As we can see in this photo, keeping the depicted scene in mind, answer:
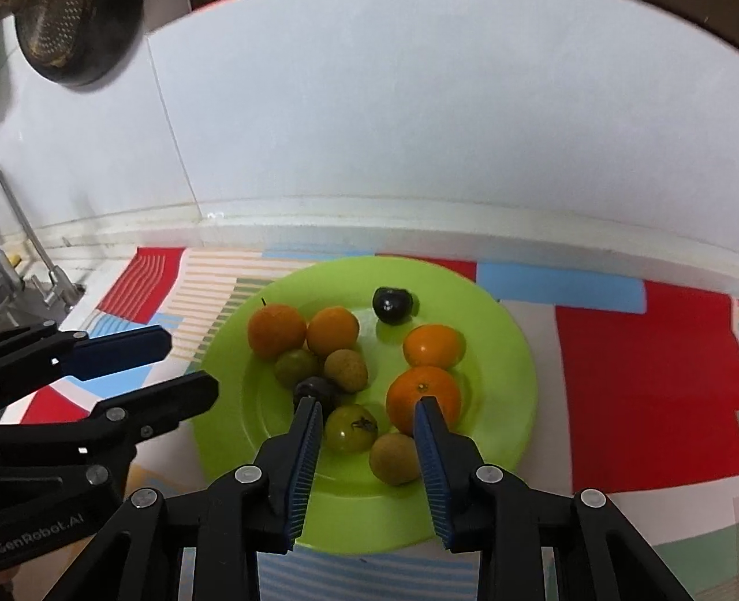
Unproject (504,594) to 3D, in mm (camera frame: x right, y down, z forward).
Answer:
(23, 49, 41)

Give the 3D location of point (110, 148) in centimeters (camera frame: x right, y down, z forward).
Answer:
(-28.4, -17.0, 28.9)

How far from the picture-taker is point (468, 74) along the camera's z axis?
198mm

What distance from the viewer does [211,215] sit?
13.02 inches

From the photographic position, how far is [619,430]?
17.7cm

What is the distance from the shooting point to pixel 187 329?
279 millimetres

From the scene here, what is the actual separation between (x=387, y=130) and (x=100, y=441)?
252mm

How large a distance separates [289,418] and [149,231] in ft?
0.940

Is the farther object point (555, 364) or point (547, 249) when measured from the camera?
point (547, 249)

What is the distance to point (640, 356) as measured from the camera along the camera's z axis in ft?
0.690

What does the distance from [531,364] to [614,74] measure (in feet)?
0.690

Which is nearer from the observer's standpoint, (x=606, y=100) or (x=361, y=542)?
(x=361, y=542)

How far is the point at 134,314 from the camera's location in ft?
0.983

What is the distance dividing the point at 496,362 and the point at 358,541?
134mm

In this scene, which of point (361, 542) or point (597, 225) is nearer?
point (361, 542)

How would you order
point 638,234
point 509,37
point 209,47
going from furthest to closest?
point 638,234
point 209,47
point 509,37

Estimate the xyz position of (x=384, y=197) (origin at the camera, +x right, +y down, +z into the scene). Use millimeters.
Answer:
(12, -84, 284)

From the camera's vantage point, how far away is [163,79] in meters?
0.230

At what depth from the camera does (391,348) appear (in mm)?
240

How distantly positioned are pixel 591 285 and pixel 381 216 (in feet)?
0.611

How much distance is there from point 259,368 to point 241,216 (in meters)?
0.164

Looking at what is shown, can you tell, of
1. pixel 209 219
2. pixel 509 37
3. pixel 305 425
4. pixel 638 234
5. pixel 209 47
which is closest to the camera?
pixel 305 425

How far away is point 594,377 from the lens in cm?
20.8
